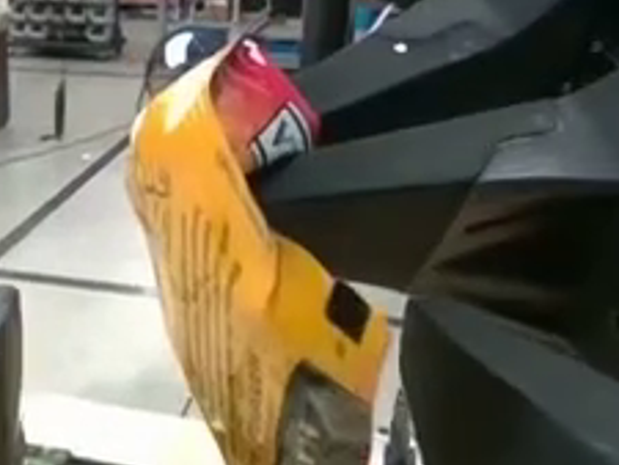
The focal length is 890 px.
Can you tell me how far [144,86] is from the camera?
543.9 cm

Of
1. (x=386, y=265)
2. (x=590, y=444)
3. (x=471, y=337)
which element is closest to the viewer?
(x=590, y=444)

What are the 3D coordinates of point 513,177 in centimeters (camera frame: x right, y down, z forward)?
(2.6, -0.8, 12.5)

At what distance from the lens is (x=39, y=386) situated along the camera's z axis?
2.422 m

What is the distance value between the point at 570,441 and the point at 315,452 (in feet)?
0.106

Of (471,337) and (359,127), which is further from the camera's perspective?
(359,127)

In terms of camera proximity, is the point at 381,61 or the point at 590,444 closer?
the point at 590,444

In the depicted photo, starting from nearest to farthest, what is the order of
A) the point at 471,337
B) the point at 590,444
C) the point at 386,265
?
the point at 590,444, the point at 471,337, the point at 386,265

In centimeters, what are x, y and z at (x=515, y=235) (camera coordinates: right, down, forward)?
(2.9, 0.0, 13.6)

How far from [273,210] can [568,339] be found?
6.3 cm

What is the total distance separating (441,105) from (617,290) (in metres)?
0.039

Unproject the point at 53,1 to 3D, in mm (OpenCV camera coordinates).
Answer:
(-1681, -1522, 5610)

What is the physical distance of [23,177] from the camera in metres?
3.991

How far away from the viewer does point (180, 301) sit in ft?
0.366

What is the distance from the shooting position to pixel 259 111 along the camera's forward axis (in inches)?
4.74

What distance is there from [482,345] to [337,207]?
1.33 inches

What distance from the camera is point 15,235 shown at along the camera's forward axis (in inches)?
133.36

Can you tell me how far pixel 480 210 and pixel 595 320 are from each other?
37 millimetres

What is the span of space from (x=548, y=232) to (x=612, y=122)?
18 millimetres

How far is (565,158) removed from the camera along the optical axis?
12.8 cm

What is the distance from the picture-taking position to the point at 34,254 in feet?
10.626

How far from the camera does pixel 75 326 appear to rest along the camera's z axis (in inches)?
108.85
